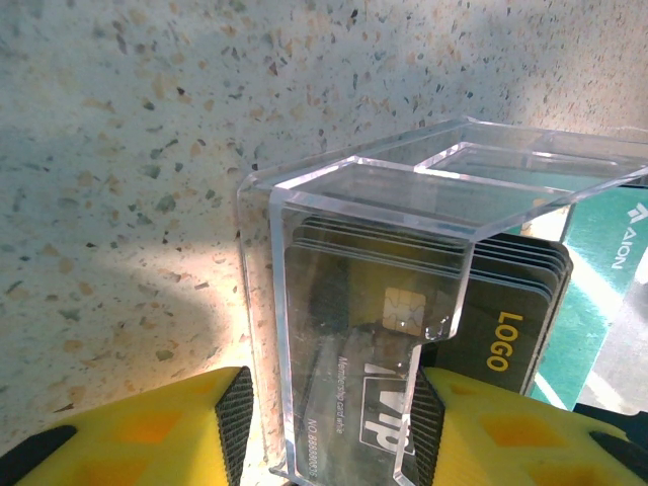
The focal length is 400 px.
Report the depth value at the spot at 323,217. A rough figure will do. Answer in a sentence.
Along the camera's viewing axis, the spot at 323,217 is 3 inches out.
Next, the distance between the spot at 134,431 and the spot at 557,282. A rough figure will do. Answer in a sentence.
The spot at 134,431 and the spot at 557,282 sit about 3 inches from each other.
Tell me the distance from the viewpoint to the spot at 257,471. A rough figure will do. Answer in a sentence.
The spot at 257,471 lies at roughly 5 inches from the camera.
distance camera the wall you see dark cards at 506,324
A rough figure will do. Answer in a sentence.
The z-distance from the camera to the wall you see dark cards at 506,324 is 3 inches.
